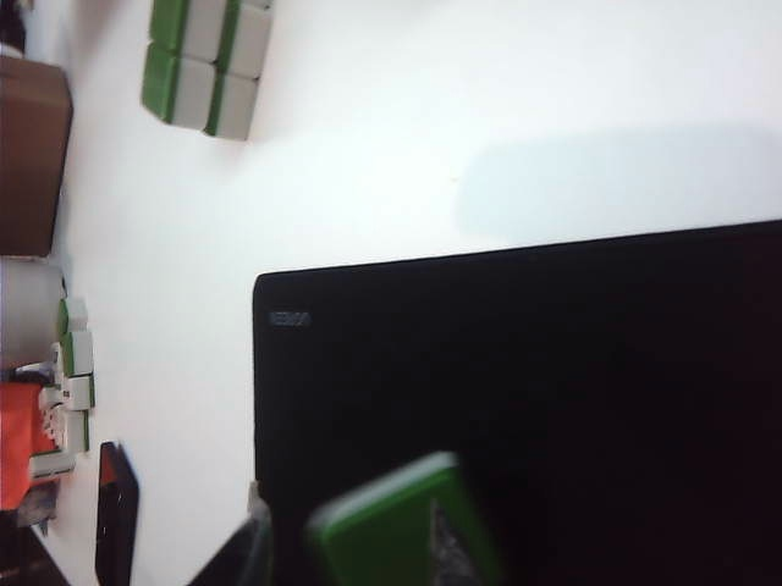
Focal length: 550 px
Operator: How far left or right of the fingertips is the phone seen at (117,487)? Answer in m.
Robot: 0.228 m to the left
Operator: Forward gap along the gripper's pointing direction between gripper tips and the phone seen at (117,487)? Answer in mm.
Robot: 243 mm
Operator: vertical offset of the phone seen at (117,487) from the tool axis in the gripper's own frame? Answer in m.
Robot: 0.299 m down
